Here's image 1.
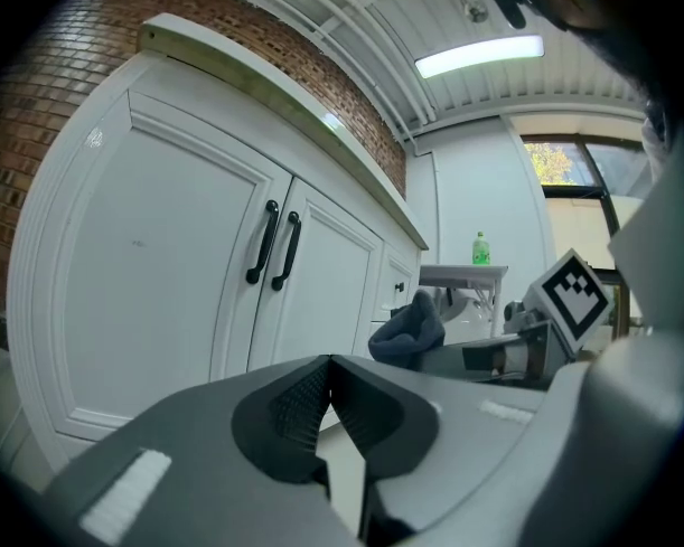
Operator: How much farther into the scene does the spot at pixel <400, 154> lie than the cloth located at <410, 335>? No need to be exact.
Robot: The gap is 1586 mm.
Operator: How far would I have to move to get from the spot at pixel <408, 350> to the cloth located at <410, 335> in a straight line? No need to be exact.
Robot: Straight line: 19 mm.
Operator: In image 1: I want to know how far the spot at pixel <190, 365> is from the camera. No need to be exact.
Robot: Looks like 141 mm.
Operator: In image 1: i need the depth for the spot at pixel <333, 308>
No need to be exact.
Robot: Its depth is about 320 mm.
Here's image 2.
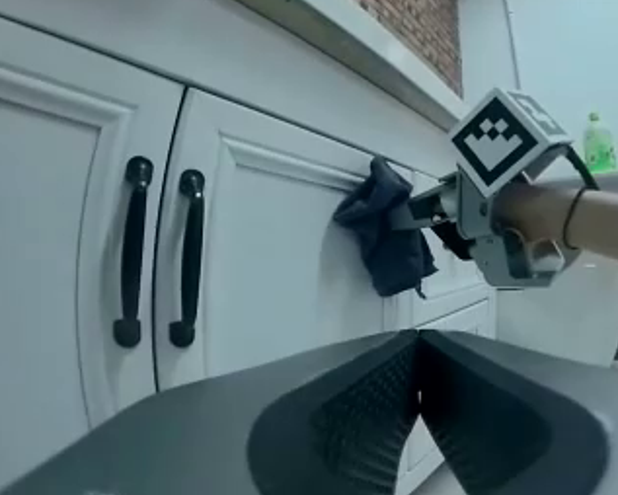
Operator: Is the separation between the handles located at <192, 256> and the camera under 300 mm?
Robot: yes
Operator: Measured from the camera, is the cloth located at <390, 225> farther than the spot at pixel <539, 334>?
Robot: no
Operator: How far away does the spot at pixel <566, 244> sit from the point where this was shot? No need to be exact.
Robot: Roughly 181 mm from the viewpoint.
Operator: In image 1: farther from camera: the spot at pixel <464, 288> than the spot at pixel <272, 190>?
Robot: yes
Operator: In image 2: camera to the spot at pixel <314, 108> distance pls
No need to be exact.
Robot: Estimated at 278 mm.
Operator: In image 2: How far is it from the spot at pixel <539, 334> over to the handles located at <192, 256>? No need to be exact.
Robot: Estimated: 889 mm.
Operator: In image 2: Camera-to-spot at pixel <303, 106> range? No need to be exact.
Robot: Approximately 271 mm.
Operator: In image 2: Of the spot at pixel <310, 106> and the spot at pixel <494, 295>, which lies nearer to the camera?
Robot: The spot at pixel <310, 106> is the nearer one.
